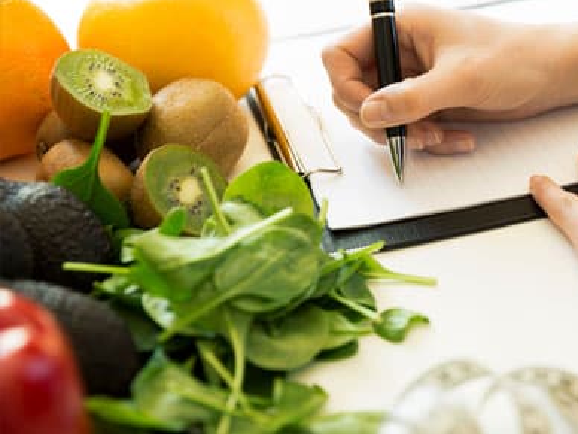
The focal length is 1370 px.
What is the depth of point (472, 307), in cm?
67.7
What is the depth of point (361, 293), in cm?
66.9
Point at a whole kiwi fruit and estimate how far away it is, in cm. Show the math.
Position in the image: (197, 121)
Endpoints: (151, 112), (248, 133)
Apparent span = √((248 - 151)² + (133 - 112)²) = 99 px
Actual span ≈ 5.3 cm
Distance from the camera = focal length × actual span / apparent span = 1370 × 5.3 / 99 = 73.3 cm
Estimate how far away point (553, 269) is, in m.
0.70
